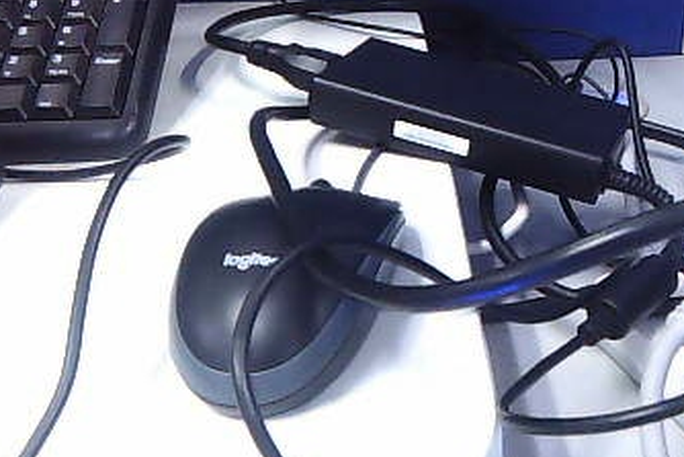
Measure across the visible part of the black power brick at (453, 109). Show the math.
True size ≈ 12.9 cm
Opposite edges: (320, 73), (618, 154)
Apparent size = sqrt((618 - 320)^2 + (154 - 73)^2) = 309 px
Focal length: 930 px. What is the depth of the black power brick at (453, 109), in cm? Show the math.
Depth = focal length * true size / apparent size = 930 * 12.9 / 309 = 38.8 cm
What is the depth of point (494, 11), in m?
0.641
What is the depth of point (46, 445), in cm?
24.6
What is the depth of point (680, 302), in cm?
32.5
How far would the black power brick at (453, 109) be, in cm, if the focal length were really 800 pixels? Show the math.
Depth = focal length * true size / apparent size = 800 * 12.9 / 309 = 33.4 cm
